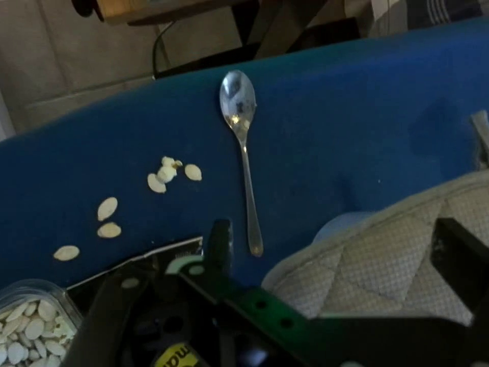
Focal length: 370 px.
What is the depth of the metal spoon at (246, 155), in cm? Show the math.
Physical span ≈ 17.5 cm
Endpoints: (232, 71), (263, 253)
Apparent span = √((263 − 232)² + (253 − 71)²) = 185 px
Depth = focal length × physical span / apparent span = 370 × 17.5 / 185 = 35.0 cm
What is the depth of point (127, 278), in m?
0.108
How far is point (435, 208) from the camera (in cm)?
25.8
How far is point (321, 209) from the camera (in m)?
0.377
